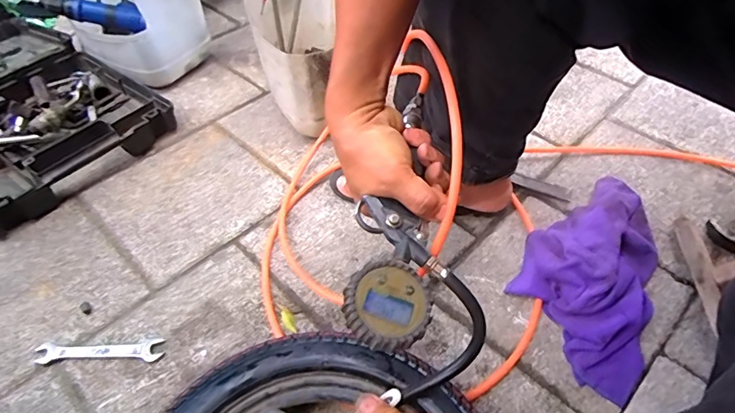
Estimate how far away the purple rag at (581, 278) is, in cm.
61.3
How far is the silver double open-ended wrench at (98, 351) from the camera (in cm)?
55.0
